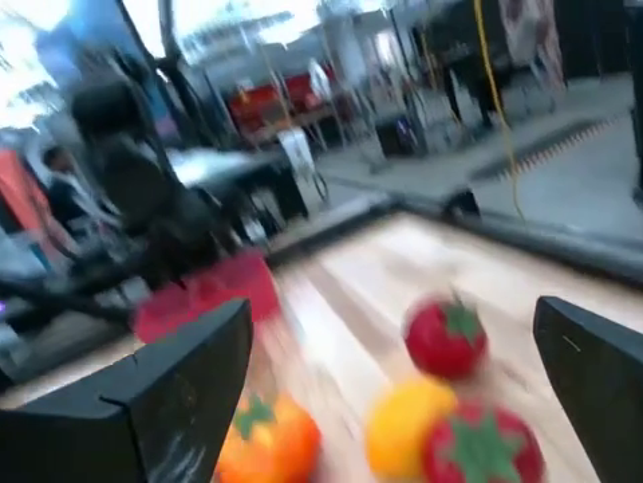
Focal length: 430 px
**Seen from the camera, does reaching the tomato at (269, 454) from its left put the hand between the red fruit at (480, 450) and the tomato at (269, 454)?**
no

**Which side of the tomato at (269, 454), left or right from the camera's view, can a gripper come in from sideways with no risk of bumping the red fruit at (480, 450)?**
left

